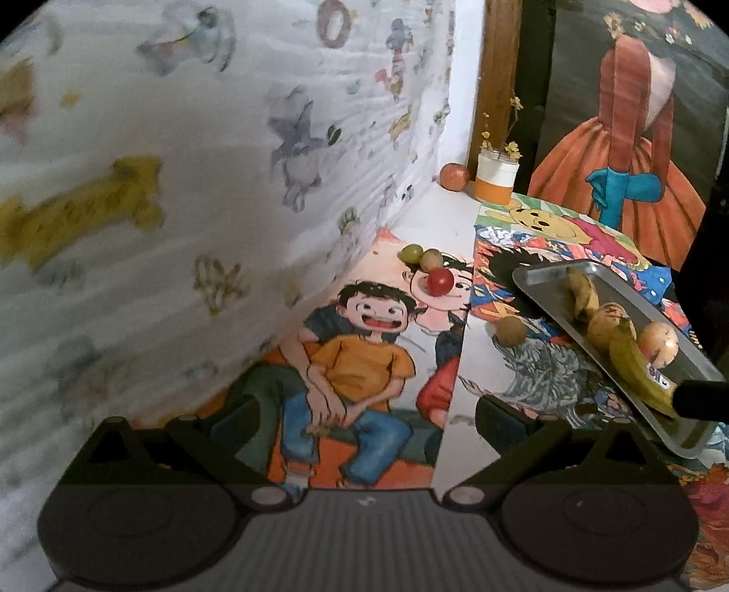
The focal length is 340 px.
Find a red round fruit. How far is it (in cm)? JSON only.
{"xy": [438, 284], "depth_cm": 33.4}
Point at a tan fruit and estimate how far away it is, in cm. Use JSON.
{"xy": [601, 327], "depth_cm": 27.1}
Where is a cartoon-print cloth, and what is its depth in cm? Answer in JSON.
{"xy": [201, 165], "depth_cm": 11.7}
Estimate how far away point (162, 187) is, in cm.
10.4
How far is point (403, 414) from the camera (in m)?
0.224
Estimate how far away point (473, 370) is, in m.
0.257
